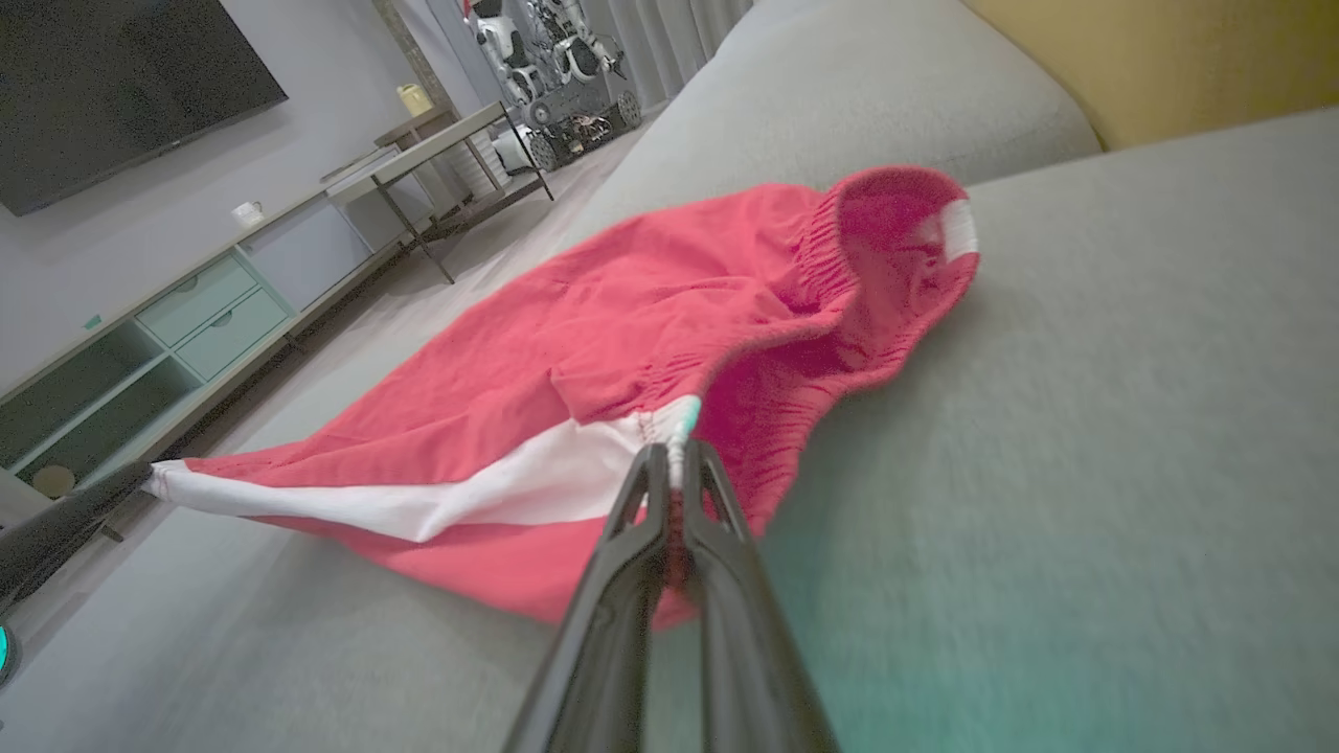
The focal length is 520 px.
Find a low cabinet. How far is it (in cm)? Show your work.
Position in the image: (188, 314)
Endpoints: (144, 300), (217, 403)
Apparent size = √((217 − 144)² + (403 − 300)²) = 126 px
True size ≈ 39.2 cm
Distance = focal length × true size ÷ apparent size = 520 × 39.2 ÷ 126 = 161.8 cm
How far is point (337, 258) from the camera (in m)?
2.228
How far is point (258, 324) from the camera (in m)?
1.927
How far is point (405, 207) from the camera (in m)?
2.591
